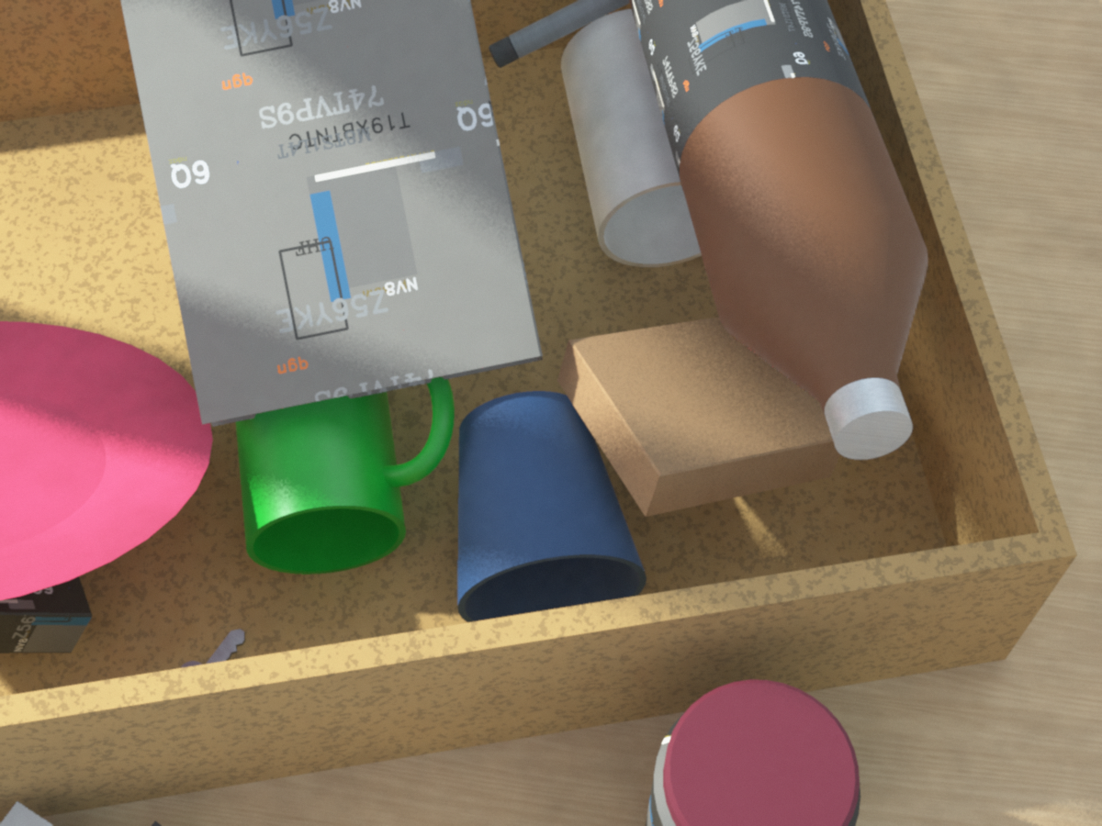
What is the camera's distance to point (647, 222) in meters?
0.86

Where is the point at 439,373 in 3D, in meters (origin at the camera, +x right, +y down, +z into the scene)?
(-0.049, -0.017, 0.719)

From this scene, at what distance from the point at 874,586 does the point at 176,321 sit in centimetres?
39.0

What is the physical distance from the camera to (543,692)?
2.247 feet

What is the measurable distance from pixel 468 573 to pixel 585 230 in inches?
9.24

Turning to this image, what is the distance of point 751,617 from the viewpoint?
25.46 inches

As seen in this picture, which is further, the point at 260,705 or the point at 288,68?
the point at 288,68

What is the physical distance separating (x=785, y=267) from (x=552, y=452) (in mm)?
140

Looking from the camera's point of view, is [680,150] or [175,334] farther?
[175,334]

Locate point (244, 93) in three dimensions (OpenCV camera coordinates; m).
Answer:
(-0.135, -0.141, 0.726)

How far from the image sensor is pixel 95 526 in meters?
0.69

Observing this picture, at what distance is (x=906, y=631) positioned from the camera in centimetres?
69.4

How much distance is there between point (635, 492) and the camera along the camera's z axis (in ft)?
2.30

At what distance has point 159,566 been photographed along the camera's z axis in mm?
773

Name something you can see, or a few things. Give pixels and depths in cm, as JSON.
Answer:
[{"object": "box", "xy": [694, 415], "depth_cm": 71.2}, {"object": "cup", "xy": [537, 512], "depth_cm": 69.6}]

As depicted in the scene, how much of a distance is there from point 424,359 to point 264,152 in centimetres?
11.6

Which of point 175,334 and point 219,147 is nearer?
point 219,147

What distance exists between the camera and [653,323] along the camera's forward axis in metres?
0.83
